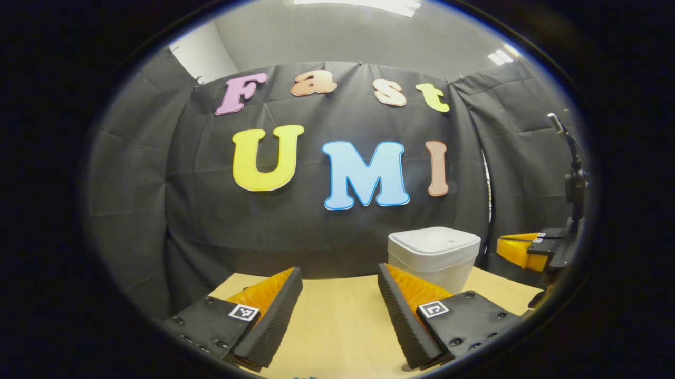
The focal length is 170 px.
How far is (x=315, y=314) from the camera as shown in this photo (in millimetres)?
418

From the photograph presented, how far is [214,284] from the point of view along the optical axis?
60.3 cm

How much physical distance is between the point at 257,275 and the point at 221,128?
79.8 centimetres

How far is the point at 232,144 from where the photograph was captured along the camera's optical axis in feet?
2.018

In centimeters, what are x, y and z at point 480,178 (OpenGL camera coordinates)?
(80.1, 9.8, -67.4)

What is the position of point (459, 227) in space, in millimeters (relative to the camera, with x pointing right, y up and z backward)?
(610, -188, -659)

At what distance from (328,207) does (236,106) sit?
2.345 ft

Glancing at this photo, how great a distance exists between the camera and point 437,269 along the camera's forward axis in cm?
28.1

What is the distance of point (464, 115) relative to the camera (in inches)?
25.82

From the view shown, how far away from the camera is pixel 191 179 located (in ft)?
1.913

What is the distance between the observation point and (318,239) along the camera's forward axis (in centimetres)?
66.1

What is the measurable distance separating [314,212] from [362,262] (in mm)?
332

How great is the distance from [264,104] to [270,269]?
2.796 feet

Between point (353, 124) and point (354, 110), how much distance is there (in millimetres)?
82

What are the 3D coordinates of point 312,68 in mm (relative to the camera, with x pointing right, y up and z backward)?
(-119, 746, -642)

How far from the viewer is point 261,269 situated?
636mm

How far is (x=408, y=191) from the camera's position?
641 mm

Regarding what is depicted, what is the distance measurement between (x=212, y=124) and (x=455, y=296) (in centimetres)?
97.7
